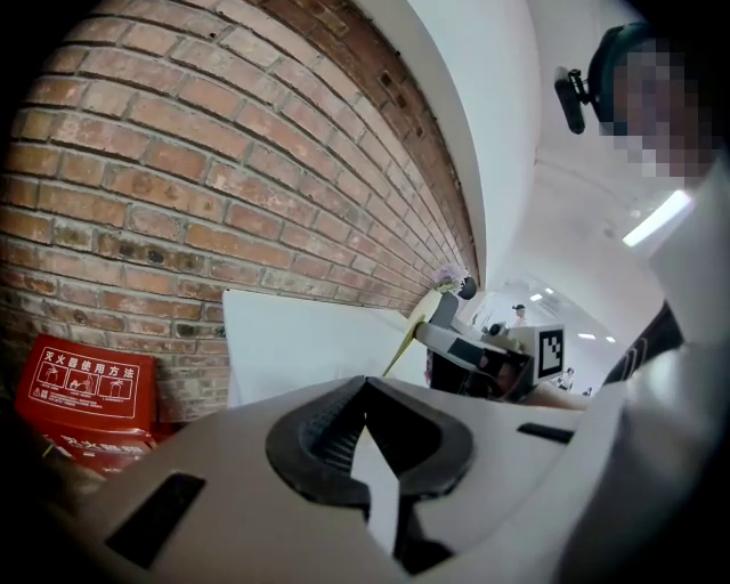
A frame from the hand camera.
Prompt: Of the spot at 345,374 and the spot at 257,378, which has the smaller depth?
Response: The spot at 257,378.

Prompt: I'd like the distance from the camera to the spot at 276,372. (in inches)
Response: 9.4 inches.

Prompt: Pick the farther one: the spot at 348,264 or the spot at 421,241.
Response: The spot at 421,241.

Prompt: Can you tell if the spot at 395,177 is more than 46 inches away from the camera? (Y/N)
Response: N.

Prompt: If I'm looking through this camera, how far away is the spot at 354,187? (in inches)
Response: 15.9 inches.

